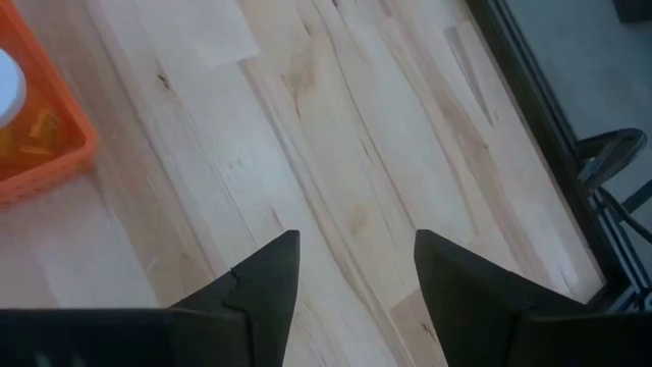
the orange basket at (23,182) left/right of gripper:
Left
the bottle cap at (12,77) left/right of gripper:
Left
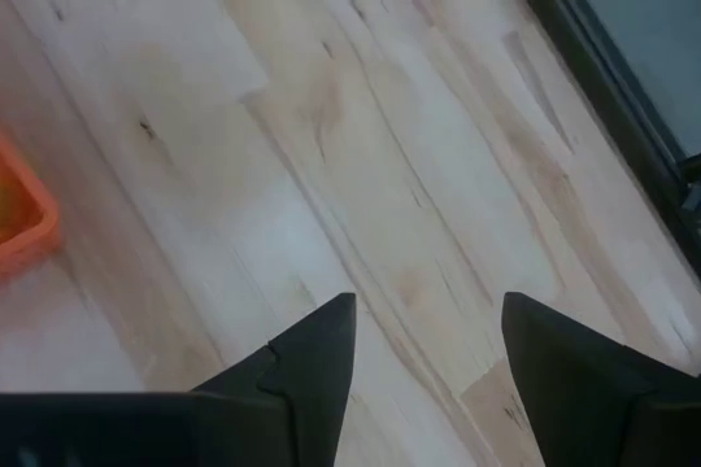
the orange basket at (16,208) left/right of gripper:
Left
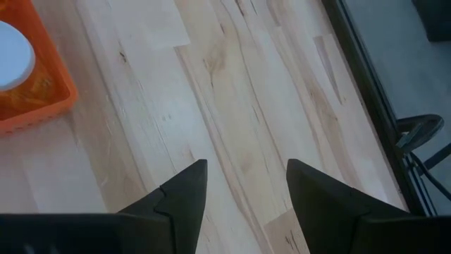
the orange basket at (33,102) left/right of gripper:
Left
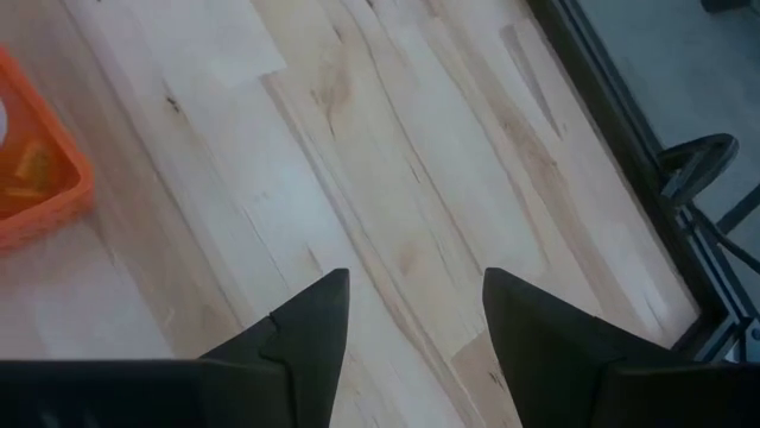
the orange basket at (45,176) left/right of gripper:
Left
